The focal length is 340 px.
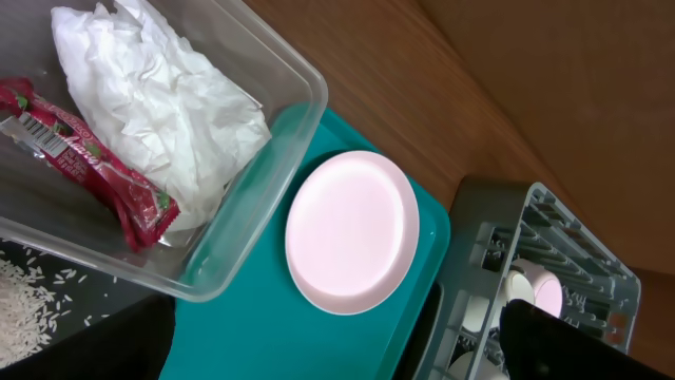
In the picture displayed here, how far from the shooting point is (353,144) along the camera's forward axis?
0.40m

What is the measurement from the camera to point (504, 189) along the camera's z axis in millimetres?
467

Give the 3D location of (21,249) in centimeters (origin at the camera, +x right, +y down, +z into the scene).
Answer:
(-23.4, 4.3, 25.0)

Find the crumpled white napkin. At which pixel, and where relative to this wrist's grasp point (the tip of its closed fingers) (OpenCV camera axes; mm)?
[158,100], offset (-139, -104, 168)

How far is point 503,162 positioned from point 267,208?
1.553 feet

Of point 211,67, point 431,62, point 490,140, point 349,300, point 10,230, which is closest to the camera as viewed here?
point 10,230

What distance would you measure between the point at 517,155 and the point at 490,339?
32.4cm

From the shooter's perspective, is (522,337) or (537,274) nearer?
(522,337)

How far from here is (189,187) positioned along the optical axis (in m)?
0.28

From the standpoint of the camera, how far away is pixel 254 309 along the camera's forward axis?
0.35 m

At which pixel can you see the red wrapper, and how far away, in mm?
(90, 158), 227 mm

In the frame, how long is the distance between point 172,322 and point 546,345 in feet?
0.32

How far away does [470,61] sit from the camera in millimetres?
504

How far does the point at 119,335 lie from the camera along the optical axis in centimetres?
7.2

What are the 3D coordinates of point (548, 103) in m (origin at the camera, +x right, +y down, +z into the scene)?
(0.313, -0.130, 0.508)

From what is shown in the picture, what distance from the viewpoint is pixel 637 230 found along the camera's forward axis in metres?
0.69

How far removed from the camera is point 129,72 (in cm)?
25.0

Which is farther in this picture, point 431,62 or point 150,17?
point 431,62

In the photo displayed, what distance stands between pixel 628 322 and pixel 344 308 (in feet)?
1.99
